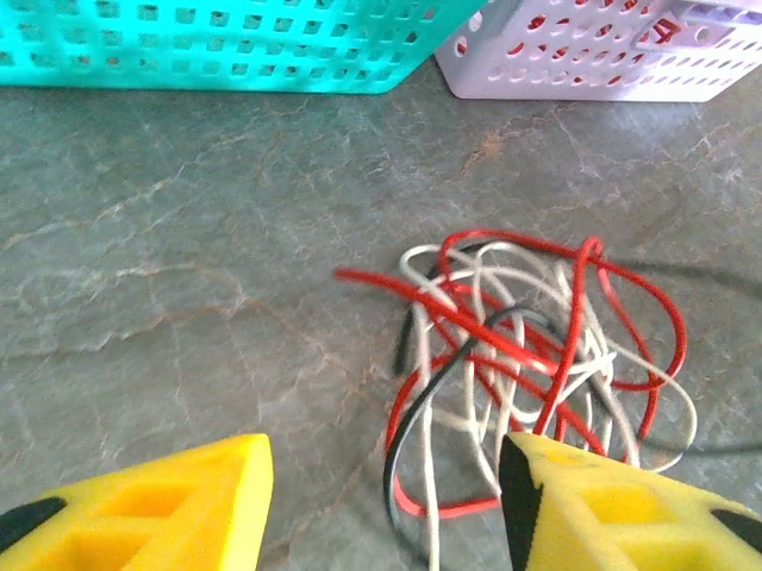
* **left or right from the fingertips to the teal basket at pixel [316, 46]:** left
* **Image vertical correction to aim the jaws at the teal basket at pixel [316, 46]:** up
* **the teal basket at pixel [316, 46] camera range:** 0.174 meters
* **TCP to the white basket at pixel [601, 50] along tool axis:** 0.199 meters
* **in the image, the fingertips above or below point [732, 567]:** above
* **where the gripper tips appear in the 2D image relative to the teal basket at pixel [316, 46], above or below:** below
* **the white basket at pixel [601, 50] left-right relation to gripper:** right
